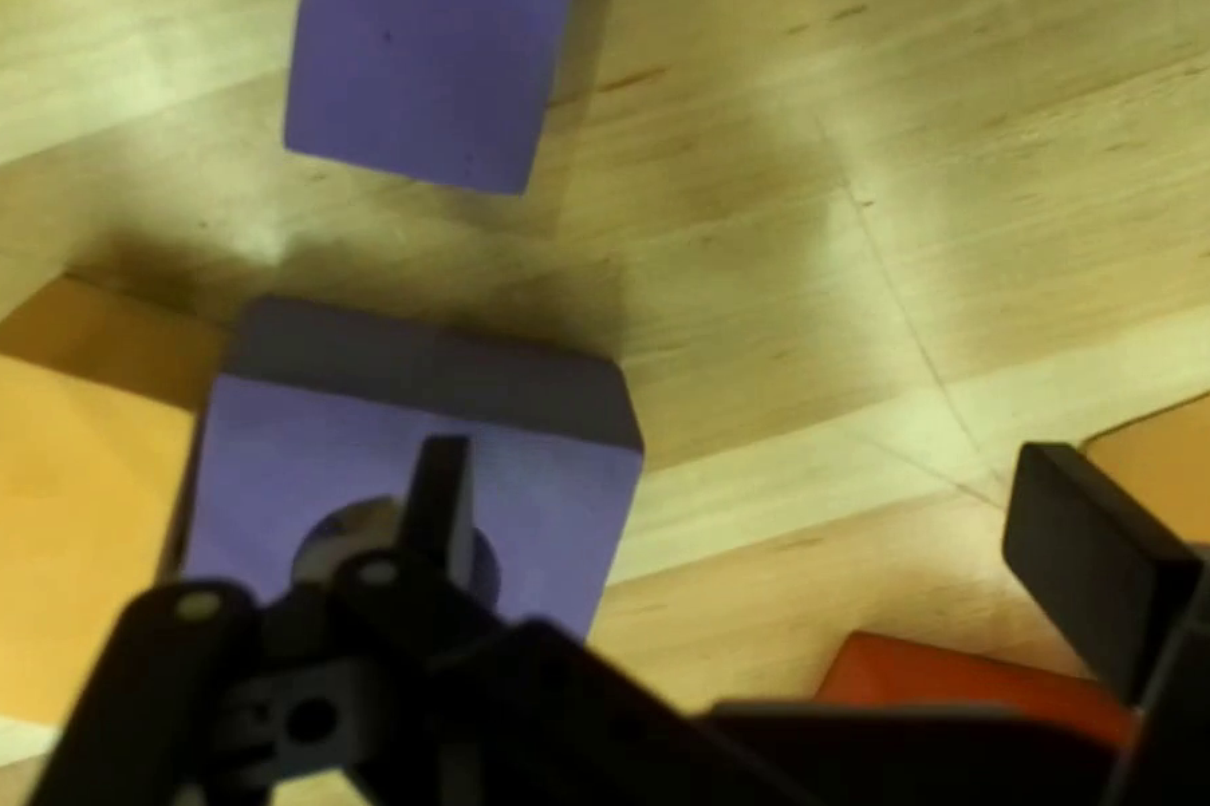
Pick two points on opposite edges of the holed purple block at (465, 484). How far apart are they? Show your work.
True size ≈ 7.7 cm
Edge pixels: (196, 434), (627, 514)
Apparent size = sqrt((627 - 196)^2 + (514 - 434)^2) = 438 px
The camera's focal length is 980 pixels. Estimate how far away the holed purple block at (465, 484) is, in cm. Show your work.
Distance = focal length * true size / apparent size = 980 * 7.7 / 438 = 17.2 cm
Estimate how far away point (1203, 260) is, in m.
0.20
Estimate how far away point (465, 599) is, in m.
0.11
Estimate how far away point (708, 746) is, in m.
0.08
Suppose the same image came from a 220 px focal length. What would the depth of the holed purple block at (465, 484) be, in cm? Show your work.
Distance = focal length * true size / apparent size = 220 * 7.7 / 438 = 3.9 cm
